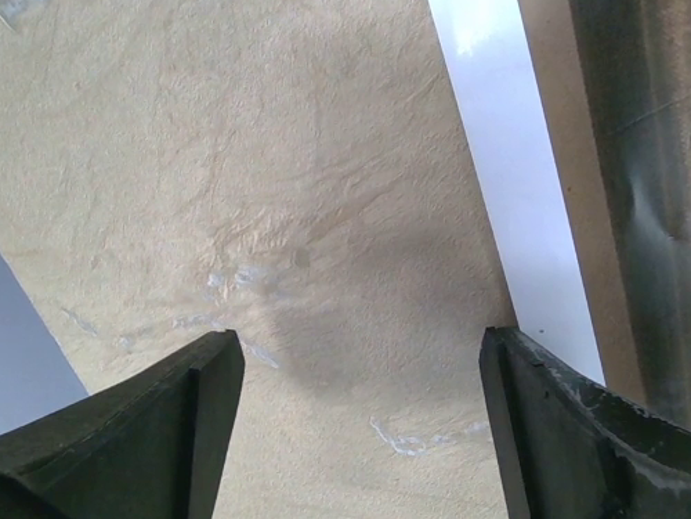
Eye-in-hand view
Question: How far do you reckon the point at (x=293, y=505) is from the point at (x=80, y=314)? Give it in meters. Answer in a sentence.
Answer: Measured point to point, the point at (x=293, y=505) and the point at (x=80, y=314) are 0.094 meters apart.

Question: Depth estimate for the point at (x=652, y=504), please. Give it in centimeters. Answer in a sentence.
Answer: Along the camera's viewing axis, the point at (x=652, y=504) is 5.9 centimeters out.

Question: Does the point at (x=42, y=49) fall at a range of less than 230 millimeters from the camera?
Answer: yes

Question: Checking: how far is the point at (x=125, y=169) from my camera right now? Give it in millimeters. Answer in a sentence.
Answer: The z-distance from the camera to the point at (x=125, y=169) is 167 millimeters.

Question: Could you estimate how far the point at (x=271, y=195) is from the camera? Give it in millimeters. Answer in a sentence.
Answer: The point at (x=271, y=195) appears at a camera distance of 155 millimeters.

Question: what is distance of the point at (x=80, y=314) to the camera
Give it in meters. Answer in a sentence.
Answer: The point at (x=80, y=314) sits 0.199 meters from the camera.

